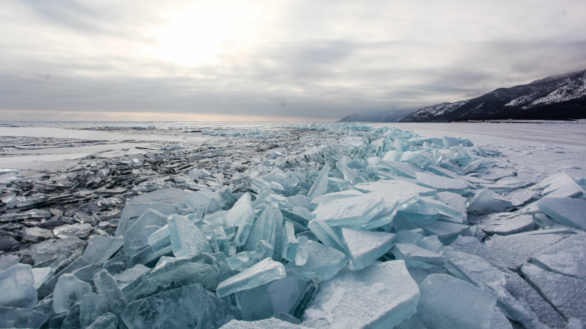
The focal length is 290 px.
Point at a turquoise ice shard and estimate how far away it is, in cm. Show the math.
Position in the image: (176, 275)
Edge pixels: (122, 289), (219, 264)
Apparent span = sqrt((219 - 122)**2 + (289 - 264)**2) = 100 px
True span ~ 55.8 cm
Distance from the camera = focal length * true span / apparent span = 290 * 55.8 / 100 = 161.8 cm
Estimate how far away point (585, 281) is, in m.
1.579
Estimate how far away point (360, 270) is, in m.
1.809
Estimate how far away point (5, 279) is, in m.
1.615
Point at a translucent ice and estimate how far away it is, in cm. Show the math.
Position in the image: (350, 210)
Edge pixels: (316, 216), (383, 204)
Apparent span = sqrt((383 - 316)**2 + (216 - 204)**2) = 68 px
True span ~ 51.3 cm
Distance from the camera = focal length * true span / apparent span = 290 * 51.3 / 68 = 218.8 cm
